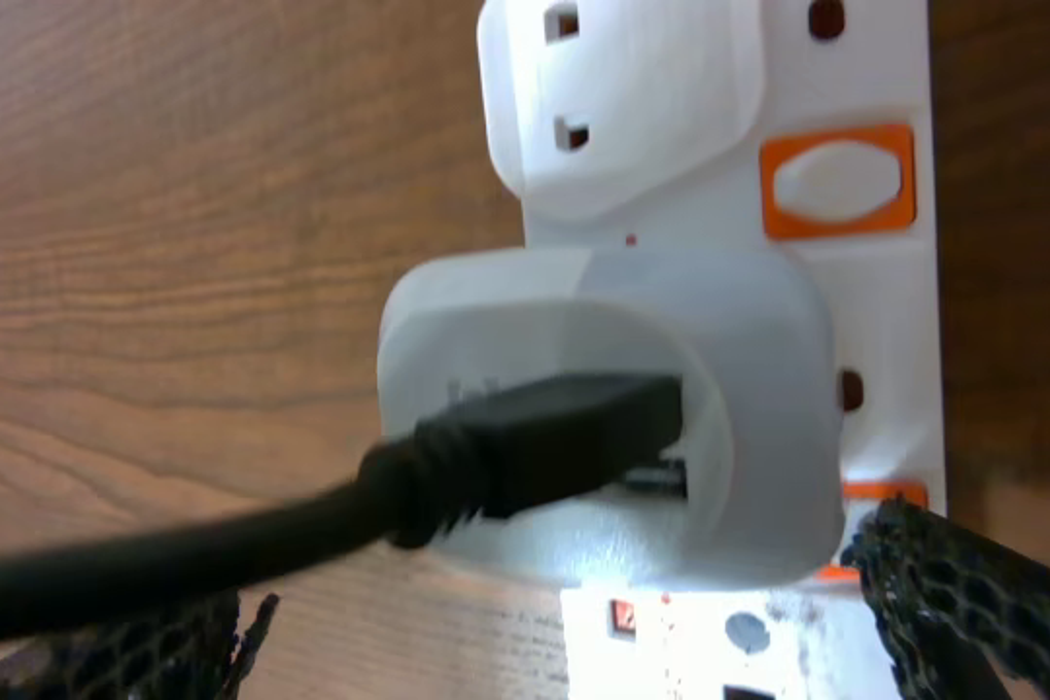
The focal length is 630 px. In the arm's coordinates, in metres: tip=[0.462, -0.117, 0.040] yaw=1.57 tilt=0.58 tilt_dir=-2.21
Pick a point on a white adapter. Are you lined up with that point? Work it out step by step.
White adapter: at (508, 317)
Going straight down, the gripper lands at: (525, 578)
Gap right in the picture ≈ 0.001 m
Gap up in the picture ≈ 0.040 m
Picture right, in the arm's axes = (cos(yaw), sin(yaw)) = (cos(1.57), sin(1.57)) = (0.001, 1.000)
Picture up, in the arm's axes = (-sin(yaw), cos(yaw)) = (-1.000, 0.001)
Move = gap right * picture right + gap up * picture up = 0.001 * (0.001, 1.000) + 0.040 * (-1.000, 0.001) = (-0.040, 0.001) m
New position = tip + move = (0.462, -0.117) + (-0.040, 0.001) = (0.422, -0.116) m
Length of the move = sqrt((-0.040)^2 + 0.001^2) = 0.040 m
Lined up (within 0.02 m)? 0.040 >= 0.02, so no
